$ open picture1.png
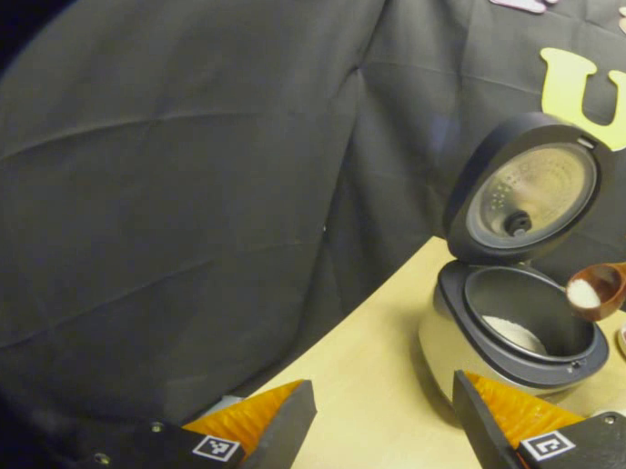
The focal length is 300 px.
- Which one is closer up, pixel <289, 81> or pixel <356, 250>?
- Pixel <289, 81> is nearer.
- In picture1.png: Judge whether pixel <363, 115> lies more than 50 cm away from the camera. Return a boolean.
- True
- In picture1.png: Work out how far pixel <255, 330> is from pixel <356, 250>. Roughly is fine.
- 48 cm or so.
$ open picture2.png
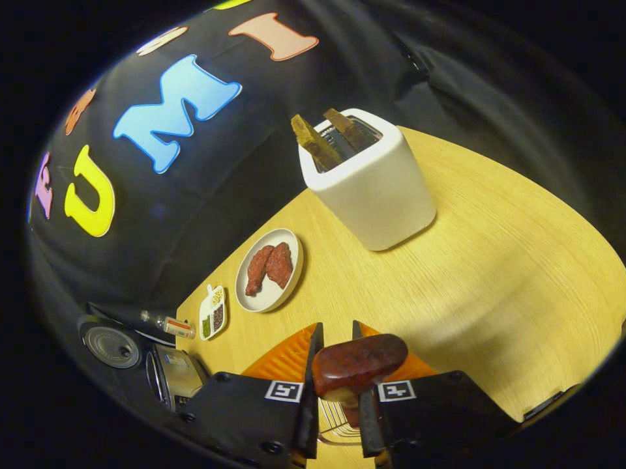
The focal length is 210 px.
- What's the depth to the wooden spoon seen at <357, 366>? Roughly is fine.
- That's 7 cm.
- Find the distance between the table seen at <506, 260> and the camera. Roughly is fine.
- Maybe 17 cm.
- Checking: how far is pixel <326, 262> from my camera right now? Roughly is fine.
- It's 36 cm away.
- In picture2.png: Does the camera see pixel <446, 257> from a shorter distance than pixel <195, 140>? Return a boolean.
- True
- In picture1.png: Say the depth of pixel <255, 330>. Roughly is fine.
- 87 cm, roughly.
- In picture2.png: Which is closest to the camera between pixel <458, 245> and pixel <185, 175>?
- Pixel <458, 245> is nearer the lens.
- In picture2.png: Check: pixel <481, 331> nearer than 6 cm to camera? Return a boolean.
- False
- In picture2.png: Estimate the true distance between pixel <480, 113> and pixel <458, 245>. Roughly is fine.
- Estimated: 53 cm.
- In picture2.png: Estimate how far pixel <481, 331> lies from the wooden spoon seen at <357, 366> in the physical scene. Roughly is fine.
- I'd say 19 cm.
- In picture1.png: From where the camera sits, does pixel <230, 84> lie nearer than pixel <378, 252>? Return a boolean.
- True
